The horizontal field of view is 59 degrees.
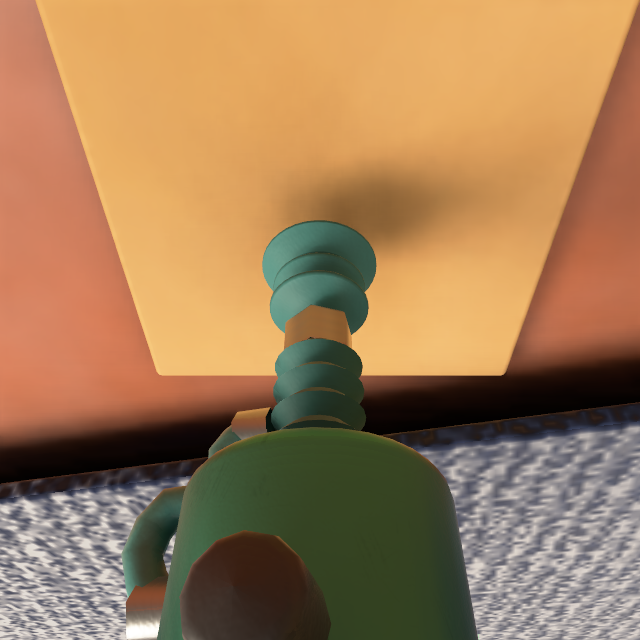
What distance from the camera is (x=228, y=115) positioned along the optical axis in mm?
117

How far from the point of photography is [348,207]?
0.133m

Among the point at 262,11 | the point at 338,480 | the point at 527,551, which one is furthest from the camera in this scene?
the point at 527,551

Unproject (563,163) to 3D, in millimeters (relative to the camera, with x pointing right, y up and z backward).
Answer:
(54, 34, -125)

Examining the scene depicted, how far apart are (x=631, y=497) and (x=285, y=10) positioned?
0.604 ft

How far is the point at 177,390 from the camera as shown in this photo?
19.6 cm

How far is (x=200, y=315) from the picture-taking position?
159 millimetres

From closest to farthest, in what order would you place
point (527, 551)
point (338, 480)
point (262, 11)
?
1. point (338, 480)
2. point (262, 11)
3. point (527, 551)

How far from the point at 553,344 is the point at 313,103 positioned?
0.364 feet

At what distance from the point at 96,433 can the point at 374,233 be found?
14.0cm

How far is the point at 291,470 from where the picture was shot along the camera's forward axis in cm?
6.8

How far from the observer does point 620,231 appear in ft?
0.485

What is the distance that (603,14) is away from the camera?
0.103 meters

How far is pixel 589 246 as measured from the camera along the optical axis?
15.1 centimetres

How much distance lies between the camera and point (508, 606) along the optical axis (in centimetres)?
26.9

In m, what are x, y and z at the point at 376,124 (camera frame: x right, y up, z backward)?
(0.012, 0.041, -0.119)

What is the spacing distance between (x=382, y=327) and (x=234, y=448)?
0.094m

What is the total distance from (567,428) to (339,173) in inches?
3.98

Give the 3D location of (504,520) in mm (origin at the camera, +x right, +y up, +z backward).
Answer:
(67, -72, -205)

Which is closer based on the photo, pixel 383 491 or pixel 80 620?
pixel 383 491

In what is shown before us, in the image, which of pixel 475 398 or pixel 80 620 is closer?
pixel 475 398

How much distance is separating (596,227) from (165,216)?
0.358 ft

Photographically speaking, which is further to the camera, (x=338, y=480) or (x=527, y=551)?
(x=527, y=551)
